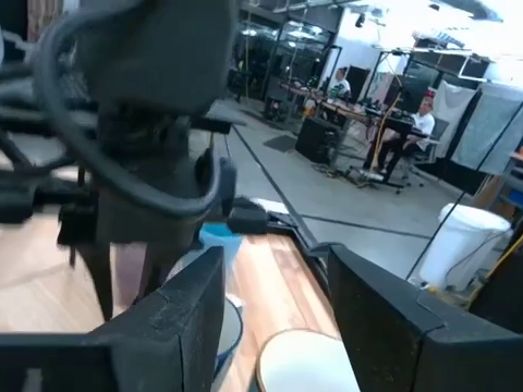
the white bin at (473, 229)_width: 0.4 m
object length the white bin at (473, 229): 0.7 m
